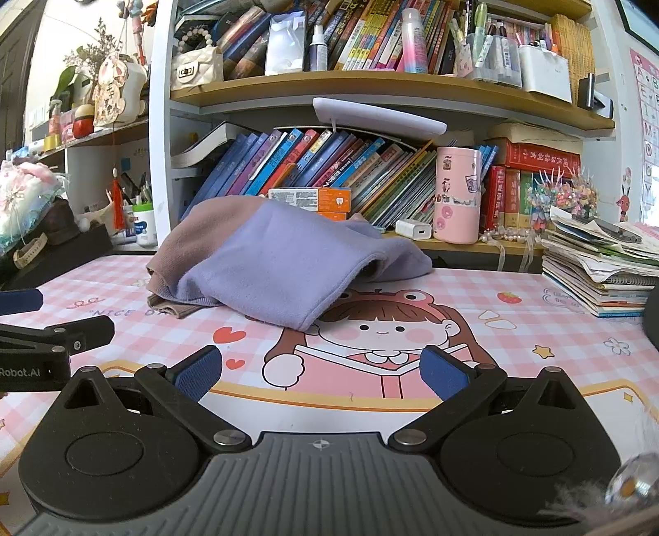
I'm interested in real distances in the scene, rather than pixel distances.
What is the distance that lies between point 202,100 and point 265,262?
1.369 ft

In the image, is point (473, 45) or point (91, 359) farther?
point (473, 45)

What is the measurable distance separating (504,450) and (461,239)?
1.600ft

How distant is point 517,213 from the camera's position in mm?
565

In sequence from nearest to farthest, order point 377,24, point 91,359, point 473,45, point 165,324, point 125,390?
point 125,390
point 91,359
point 165,324
point 473,45
point 377,24

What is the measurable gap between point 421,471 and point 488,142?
0.699 metres

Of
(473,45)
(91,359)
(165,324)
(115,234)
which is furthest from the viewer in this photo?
(115,234)

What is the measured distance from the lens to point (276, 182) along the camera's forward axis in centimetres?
56.6

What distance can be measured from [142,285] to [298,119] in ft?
1.477

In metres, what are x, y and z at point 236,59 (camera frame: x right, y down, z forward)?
(-0.165, -0.433, 0.493)

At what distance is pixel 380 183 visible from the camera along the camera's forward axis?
546mm

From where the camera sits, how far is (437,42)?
431mm

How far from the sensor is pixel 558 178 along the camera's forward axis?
17.87 inches

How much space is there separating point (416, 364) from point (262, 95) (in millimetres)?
558

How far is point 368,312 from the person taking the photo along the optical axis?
340 mm

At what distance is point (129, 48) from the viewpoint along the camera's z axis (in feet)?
1.866

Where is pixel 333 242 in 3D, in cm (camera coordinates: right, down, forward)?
(1.7, -3.6, 34.4)

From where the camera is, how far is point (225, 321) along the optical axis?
1.046 feet

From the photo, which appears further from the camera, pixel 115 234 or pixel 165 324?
pixel 115 234

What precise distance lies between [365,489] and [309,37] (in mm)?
630

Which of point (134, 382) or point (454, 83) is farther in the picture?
point (454, 83)

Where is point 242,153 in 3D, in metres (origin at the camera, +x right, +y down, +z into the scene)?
(-0.152, -0.241, 0.570)

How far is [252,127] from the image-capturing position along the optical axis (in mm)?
636
